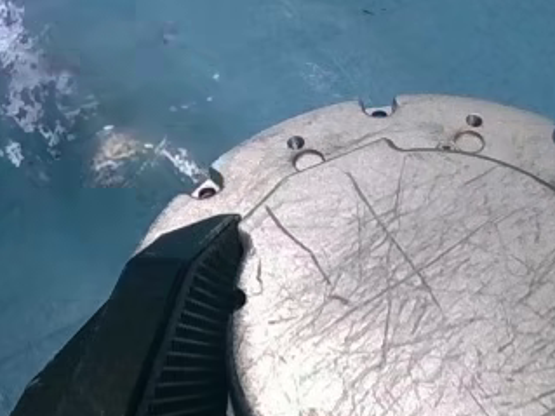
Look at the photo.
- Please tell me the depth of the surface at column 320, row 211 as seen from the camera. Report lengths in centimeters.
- About 10.2 centimeters from the camera.
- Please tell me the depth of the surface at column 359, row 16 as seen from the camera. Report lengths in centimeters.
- About 19.0 centimeters from the camera.
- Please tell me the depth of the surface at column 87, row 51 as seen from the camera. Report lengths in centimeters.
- About 18.7 centimeters from the camera.
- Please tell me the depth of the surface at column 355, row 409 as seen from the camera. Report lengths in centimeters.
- About 8.4 centimeters from the camera.
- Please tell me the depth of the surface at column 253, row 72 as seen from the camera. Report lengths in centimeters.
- About 18.0 centimeters from the camera.
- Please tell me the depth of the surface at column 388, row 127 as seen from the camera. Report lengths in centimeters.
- About 11.5 centimeters from the camera.
